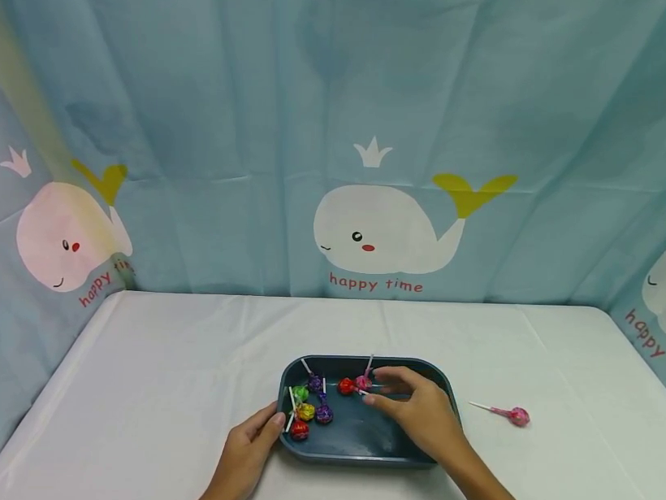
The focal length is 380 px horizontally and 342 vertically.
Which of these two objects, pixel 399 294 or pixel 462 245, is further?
pixel 399 294

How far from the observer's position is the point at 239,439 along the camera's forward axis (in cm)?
46.1

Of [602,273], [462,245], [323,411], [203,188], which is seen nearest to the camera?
[323,411]

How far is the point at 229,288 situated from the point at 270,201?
0.831ft

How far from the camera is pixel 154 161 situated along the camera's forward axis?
574 mm

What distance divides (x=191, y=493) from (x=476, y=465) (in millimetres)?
354

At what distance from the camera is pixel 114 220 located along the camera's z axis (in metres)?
0.655

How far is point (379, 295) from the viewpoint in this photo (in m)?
0.779

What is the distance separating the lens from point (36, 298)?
568 mm

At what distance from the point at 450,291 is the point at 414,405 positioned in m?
0.361

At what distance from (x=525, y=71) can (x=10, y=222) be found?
72.9 centimetres

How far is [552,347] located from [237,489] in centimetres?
59.2

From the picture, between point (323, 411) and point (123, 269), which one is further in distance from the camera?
point (123, 269)

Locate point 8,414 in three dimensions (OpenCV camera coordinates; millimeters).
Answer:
(-465, 262, 493)

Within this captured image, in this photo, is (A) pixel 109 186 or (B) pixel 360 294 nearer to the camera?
(A) pixel 109 186

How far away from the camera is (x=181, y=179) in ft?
1.950

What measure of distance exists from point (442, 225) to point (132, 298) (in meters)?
0.623

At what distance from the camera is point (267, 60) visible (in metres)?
0.495

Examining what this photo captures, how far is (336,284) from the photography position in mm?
772

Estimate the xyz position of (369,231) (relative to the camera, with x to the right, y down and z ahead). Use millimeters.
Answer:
(63, -36, 667)

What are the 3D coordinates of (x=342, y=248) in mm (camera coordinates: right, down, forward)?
(16, -3, 702)

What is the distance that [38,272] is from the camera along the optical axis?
1.872 feet

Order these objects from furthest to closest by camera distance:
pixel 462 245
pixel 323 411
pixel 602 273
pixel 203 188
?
1. pixel 602 273
2. pixel 462 245
3. pixel 203 188
4. pixel 323 411
